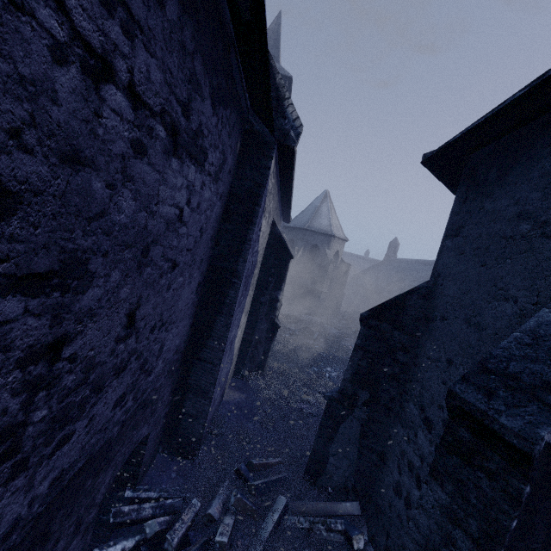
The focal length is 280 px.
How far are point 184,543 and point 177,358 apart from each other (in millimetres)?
2783

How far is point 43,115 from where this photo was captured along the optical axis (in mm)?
1351

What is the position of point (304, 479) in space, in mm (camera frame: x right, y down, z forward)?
(584, 4140, 5578)

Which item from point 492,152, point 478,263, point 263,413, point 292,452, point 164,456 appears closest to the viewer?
point 478,263

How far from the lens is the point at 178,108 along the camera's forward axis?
8.59ft

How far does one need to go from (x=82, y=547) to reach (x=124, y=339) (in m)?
2.68

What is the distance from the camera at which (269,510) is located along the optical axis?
4953mm

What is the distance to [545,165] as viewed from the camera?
3.29 metres

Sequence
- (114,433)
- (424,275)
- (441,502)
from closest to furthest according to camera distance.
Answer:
(441,502) → (114,433) → (424,275)

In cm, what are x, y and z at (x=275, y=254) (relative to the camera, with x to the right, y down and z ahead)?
(2, -74, 964)

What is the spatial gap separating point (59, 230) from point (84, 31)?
1.07 m

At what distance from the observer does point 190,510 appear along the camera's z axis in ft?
14.9

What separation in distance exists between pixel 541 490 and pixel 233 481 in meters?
5.07

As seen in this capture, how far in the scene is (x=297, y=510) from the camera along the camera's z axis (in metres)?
5.04

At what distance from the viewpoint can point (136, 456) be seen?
190 inches

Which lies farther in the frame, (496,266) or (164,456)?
(164,456)

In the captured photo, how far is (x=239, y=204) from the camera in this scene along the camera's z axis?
5461 millimetres

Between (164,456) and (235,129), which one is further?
(164,456)

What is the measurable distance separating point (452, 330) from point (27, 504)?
5.02m

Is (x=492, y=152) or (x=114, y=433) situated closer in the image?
(x=114, y=433)

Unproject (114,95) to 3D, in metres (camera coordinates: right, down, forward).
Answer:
(-1.04, -1.16, 1.78)

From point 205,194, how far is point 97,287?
2300mm

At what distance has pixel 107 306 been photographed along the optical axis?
2303mm
